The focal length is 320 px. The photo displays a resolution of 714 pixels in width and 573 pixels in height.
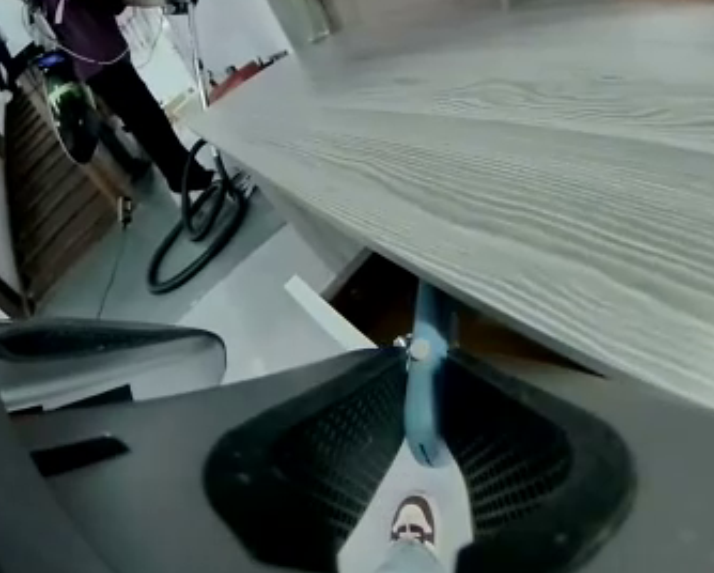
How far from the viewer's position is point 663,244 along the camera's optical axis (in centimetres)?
6.6

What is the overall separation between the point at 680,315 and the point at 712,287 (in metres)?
0.013

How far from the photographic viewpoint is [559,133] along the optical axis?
10.8 centimetres

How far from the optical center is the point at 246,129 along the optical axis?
34.6 cm

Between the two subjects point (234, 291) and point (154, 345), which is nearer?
point (154, 345)

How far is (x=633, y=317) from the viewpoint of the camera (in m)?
0.064

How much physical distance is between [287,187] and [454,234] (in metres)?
0.124

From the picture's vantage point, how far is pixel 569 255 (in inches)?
3.21

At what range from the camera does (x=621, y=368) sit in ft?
0.203

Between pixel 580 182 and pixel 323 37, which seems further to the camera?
pixel 323 37

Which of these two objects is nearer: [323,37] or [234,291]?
[323,37]

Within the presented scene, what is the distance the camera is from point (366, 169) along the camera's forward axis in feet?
0.537

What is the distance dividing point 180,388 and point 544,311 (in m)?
0.134

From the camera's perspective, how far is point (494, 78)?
16.0 centimetres

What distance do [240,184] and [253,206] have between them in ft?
0.612

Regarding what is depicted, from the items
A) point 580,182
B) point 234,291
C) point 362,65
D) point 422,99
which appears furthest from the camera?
point 234,291

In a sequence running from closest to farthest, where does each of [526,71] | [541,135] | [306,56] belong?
[541,135] < [526,71] < [306,56]

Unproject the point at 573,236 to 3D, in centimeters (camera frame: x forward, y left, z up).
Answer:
(8.4, -6.5, 1.2)

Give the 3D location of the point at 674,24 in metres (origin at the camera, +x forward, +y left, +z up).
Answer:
(0.100, -0.209, 0.162)

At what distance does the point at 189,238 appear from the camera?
136.2 cm

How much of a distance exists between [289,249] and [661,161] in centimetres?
106.9

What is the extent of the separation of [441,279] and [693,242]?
7.8cm

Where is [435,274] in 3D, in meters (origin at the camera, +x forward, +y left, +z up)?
(0.105, -0.025, 0.003)
